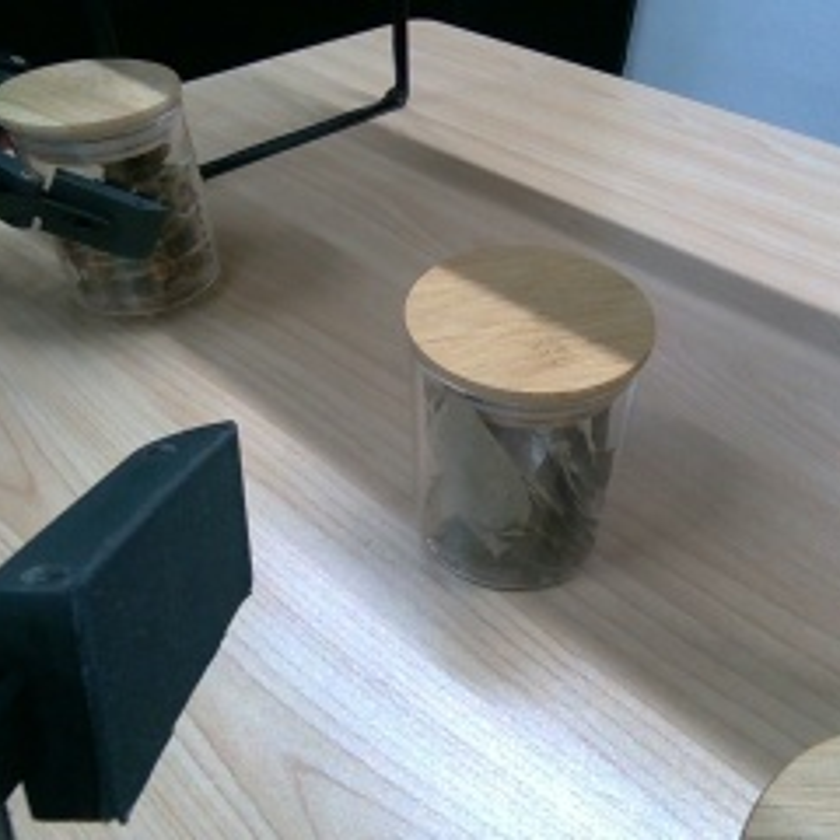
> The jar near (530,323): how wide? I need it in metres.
In reality, the jar near (530,323) is 0.057 m wide.
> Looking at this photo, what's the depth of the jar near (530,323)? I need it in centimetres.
The estimated depth of the jar near (530,323) from the camera is 20.1 cm.
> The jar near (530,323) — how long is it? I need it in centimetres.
The real-world length of the jar near (530,323) comes to approximately 10.3 cm.
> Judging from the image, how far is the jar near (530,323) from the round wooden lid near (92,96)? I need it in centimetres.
The 3D distance between the jar near (530,323) and the round wooden lid near (92,96) comes to 19.6 cm.
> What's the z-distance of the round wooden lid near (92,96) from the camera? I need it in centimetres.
Seen from the camera, the round wooden lid near (92,96) lies at a depth of 27.6 cm.
